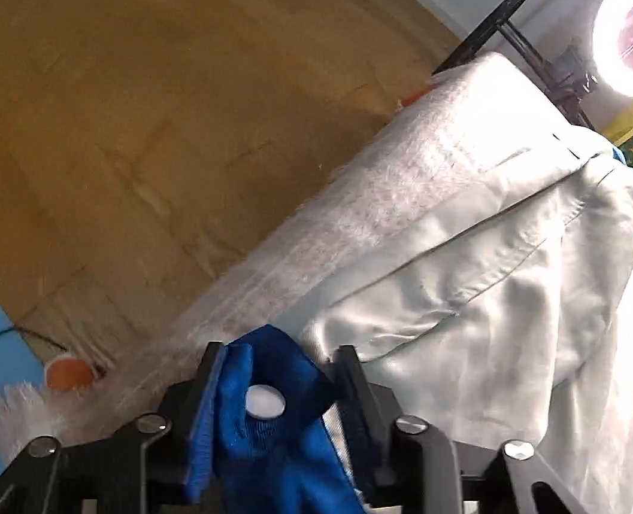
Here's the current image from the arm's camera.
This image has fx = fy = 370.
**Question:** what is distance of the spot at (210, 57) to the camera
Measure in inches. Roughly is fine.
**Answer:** approximately 25in

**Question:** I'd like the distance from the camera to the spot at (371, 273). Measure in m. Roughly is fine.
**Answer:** approximately 0.16m

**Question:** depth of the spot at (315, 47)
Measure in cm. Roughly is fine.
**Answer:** approximately 78cm

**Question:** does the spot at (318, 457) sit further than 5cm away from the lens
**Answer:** yes

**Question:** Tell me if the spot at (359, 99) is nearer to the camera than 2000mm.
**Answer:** yes

